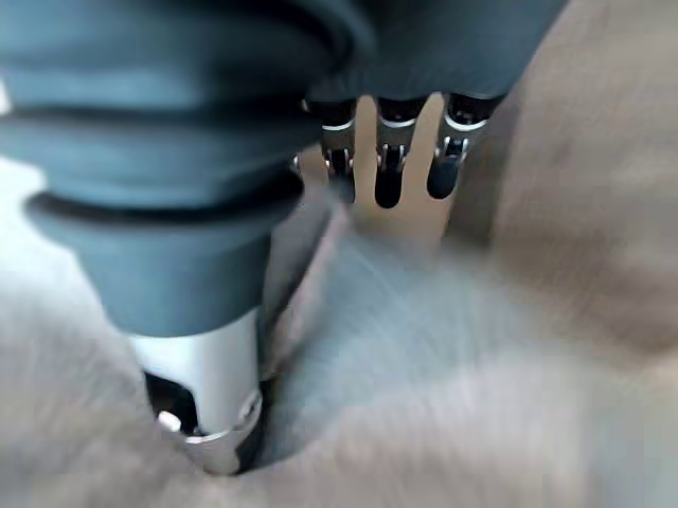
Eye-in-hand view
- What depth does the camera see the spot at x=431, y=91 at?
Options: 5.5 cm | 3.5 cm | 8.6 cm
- 8.6 cm
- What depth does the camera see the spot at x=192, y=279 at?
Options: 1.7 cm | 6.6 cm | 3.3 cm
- 6.6 cm
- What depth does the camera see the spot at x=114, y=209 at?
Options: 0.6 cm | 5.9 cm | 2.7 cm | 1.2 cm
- 5.9 cm
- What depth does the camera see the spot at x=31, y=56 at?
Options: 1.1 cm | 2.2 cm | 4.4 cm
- 4.4 cm
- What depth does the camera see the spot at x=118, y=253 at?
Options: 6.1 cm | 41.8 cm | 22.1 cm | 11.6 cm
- 6.1 cm
